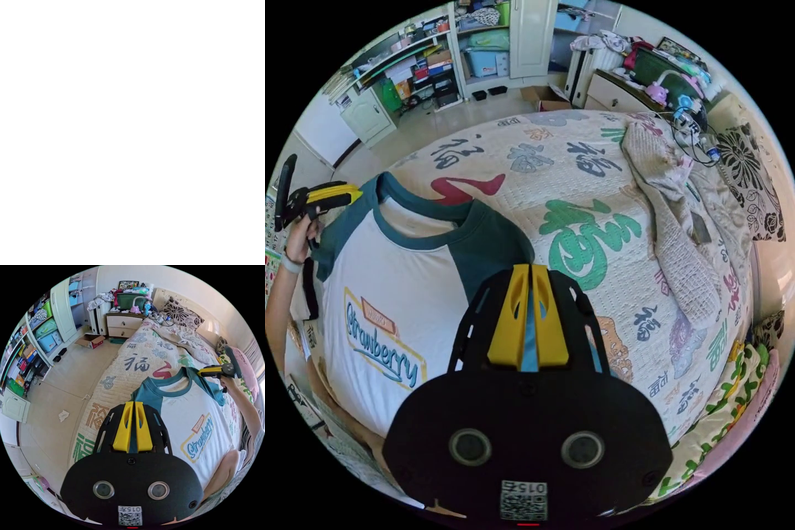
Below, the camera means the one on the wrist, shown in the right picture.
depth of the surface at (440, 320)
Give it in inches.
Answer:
Around 7.0 inches.
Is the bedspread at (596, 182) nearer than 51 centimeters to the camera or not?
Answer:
yes
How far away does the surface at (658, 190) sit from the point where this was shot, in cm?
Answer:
Its depth is about 20.0 centimeters.
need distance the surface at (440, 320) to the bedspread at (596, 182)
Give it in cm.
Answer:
I get 32.4 centimeters.
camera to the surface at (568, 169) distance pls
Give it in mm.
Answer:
About 231 millimeters from the camera.
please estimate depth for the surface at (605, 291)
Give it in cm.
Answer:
Depth: 20.2 centimeters.
